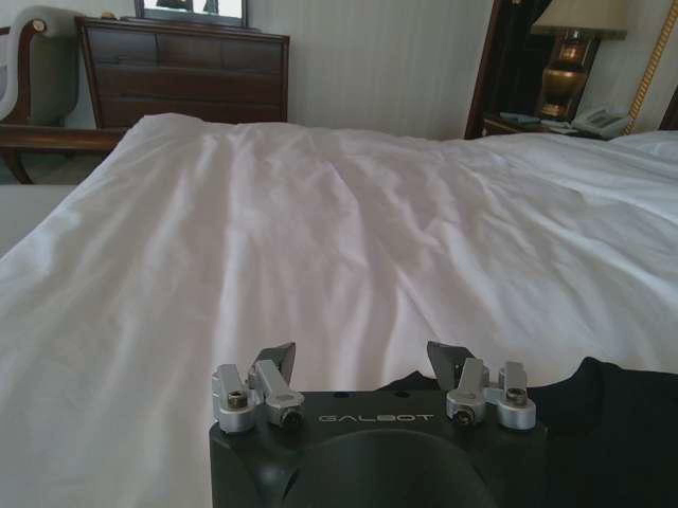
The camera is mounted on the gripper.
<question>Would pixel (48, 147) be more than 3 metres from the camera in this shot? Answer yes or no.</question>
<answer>No</answer>
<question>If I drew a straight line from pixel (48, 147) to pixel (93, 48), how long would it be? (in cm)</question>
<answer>150.5 centimetres</answer>
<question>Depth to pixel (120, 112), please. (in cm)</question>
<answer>243.0 centimetres</answer>
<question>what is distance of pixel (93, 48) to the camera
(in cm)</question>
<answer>226.0 centimetres</answer>
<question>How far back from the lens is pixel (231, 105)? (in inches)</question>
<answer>100.5 inches</answer>
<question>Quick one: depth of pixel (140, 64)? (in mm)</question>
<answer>2344 millimetres</answer>
